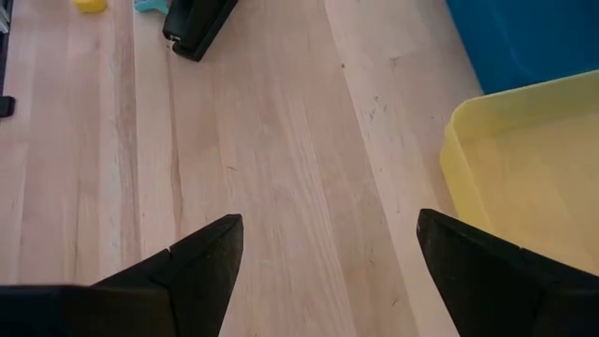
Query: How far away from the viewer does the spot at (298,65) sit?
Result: 33 cm.
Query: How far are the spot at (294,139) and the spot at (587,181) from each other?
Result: 25 cm.
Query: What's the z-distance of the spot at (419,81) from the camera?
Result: 30 cm.
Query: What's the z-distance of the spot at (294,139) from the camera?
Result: 30 cm.
